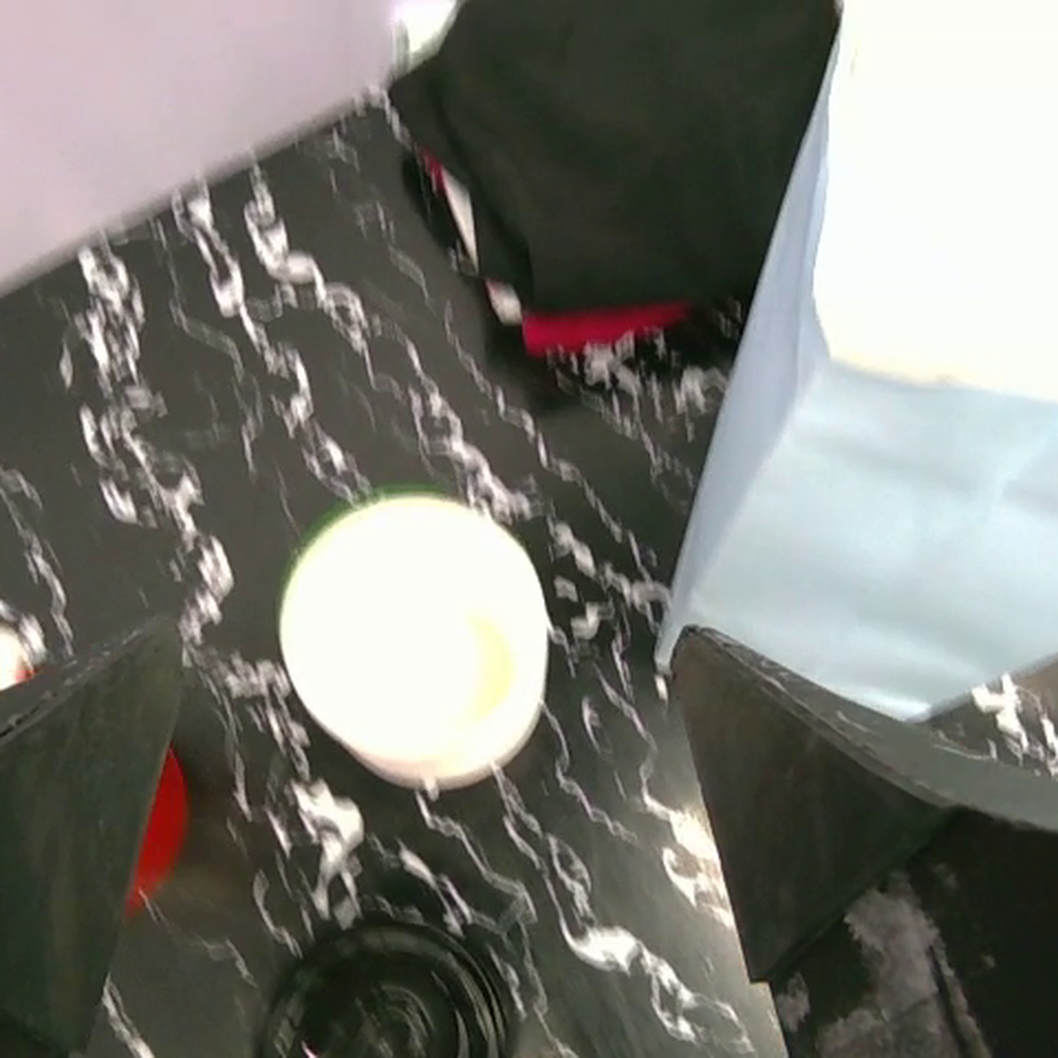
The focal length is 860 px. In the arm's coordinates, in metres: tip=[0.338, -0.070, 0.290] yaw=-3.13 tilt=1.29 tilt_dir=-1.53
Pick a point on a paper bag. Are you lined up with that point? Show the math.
Paper bag: pixel (915, 523)
Spot straight below the gripper: (497, 820)
Error right in the image ≈ 0.124 m
Error up in the image ≈ 0.057 m
Image right, in the arm's axes = (cos(yaw), sin(yaw)) = (cos(-3.13), sin(-3.13)) = (-1.000, -0.012)
Image up, in the arm's axes = (-sin(yaw), cos(yaw)) = (0.012, -1.000)
Move = error right · image right + error up · image up = 0.124 · (-1.000, -0.012) + 0.057 · (0.012, -1.000) = (-0.123, -0.058) m
Goal = tip + move = (0.338, -0.070) + (-0.123, -0.058) = (0.215, -0.128) m
Distance to move = √((-0.123)² + (-0.058)²) = 0.136 m
Lined up (within 0.02 m)? 0.136 ≥ 0.02, so no
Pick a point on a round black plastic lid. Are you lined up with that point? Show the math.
Round black plastic lid: pixel (386, 990)
Spot straight below the gripper: (497, 820)
Error right in the image ≈ -0.039 m
Error up in the image ≈ -0.069 m
Image right, in the arm's axes = (cos(yaw), sin(yaw)) = (cos(-3.13), sin(-3.13)) = (-1.000, -0.012)
Image up, in the arm's axes = (-sin(yaw), cos(yaw)) = (0.012, -1.000)
Move = error right · image right + error up · image up = -0.039 · (-1.000, -0.012) + (-0.069) · (0.012, -1.000) = (0.038, 0.069) m
Goal = tip + move = (0.338, -0.070) + (0.038, 0.069) = (0.376, -0.001) m
Distance to move = √(0.038² + 0.069²) = 0.079 m
Lined up (within 0.02 m)? 0.079 ≥ 0.02, so no
